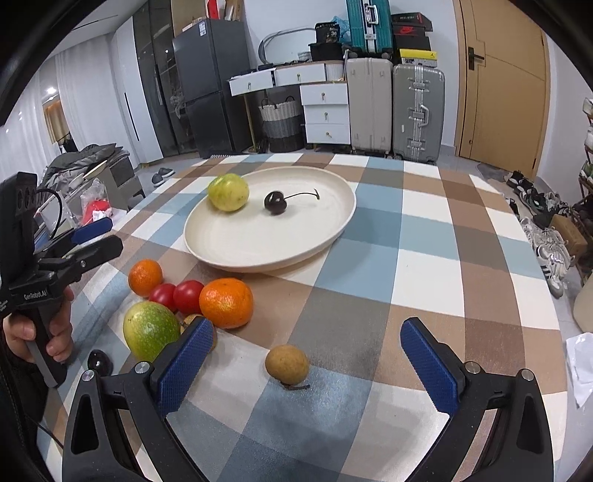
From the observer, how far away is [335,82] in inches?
48.01

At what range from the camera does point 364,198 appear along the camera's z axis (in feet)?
0.93

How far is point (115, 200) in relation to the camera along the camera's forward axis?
0.95m

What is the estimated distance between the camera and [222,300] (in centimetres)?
14.5

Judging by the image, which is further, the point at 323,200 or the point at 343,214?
the point at 323,200

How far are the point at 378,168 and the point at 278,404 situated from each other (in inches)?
14.17

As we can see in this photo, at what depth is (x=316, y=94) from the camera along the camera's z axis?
132.7 cm

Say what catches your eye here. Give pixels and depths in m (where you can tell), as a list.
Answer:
- cream plate (319, 237)
- yellow-green round fruit (228, 192): 0.253 m
- small brown longan (286, 364): 0.121 m
- large green mango-like fruit (151, 330): 0.123 m
- dark cherry (274, 203): 0.260 m
- smaller orange (145, 277): 0.182 m

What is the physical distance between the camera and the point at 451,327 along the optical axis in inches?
5.63

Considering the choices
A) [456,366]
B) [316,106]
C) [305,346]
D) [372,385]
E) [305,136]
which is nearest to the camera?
[456,366]

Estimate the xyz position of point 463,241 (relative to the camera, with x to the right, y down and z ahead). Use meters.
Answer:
(0.172, -0.017, 0.207)

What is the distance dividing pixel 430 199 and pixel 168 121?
117.41 inches

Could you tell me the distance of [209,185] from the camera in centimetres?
25.7

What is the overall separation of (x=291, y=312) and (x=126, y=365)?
0.17 metres

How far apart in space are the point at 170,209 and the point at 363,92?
1.47 meters

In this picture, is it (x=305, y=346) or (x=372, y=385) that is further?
(x=305, y=346)

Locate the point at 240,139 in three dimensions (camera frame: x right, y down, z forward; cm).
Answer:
(-64.1, -112.7, 190.8)

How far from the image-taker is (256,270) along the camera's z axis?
0.611 ft
